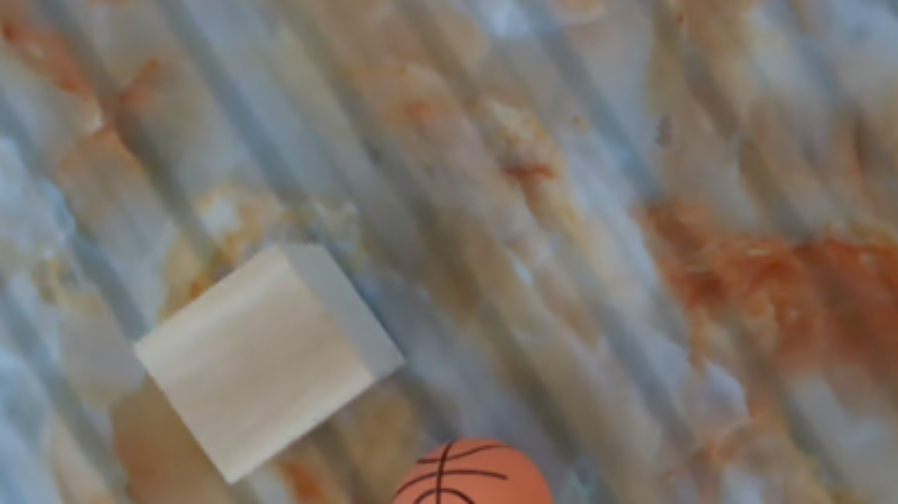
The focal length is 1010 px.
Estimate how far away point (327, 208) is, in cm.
40.6
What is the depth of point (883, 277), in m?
0.398
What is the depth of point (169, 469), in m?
0.411
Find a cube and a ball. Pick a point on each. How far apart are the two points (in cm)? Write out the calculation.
Cube: pixel (266, 356), depth ~ 34.5 cm
Ball: pixel (476, 484), depth ~ 35.1 cm
Gap across the image ~ 8.4 cm
Depth gap = 35.1 - 34.5 = 0.6 cm
Straight-line distance = sqrt(gap across the image**2 + depth gap**2) = sqrt(8.4**2 + 0.6**2) = 8.4 cm
